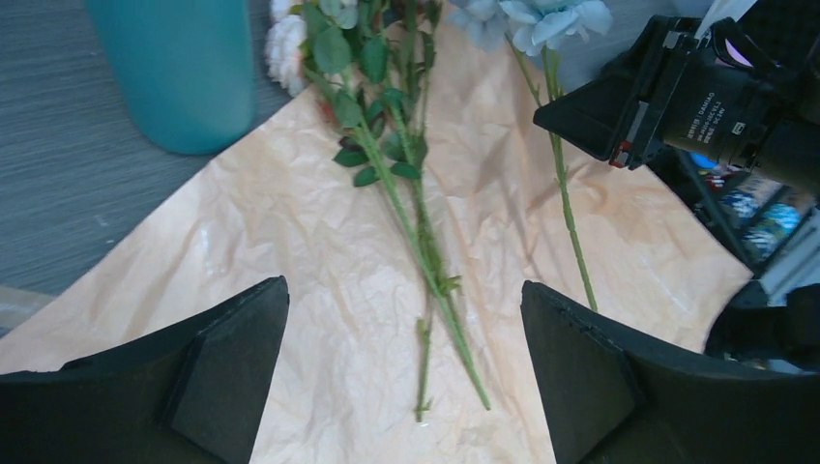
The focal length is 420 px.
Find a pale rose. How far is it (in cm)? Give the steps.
Location: (288, 31)
Edge pixels: (265, 55), (302, 55)
Apparent span = 302 - 265 = 37 px
Actual span ≈ 3.3 cm
Distance = focal length * actual span / apparent span = 420 * 3.3 / 37 = 37.5 cm
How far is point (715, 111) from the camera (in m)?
0.258
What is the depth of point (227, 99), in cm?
30.0
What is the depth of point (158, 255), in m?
0.316
